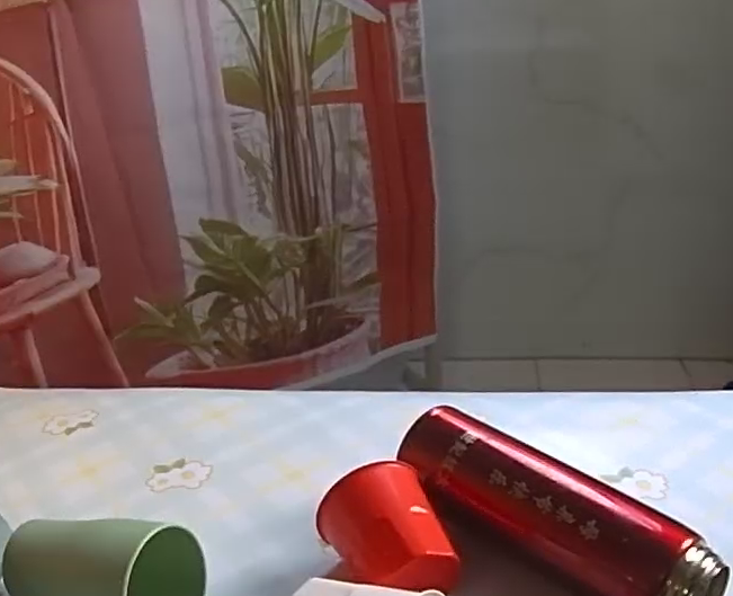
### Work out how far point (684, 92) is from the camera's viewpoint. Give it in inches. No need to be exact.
54

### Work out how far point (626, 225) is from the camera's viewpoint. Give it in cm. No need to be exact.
150

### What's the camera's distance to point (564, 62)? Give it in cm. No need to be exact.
139

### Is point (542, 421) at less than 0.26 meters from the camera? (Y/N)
N

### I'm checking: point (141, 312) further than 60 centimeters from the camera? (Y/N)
Y

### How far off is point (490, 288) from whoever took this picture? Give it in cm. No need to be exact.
158

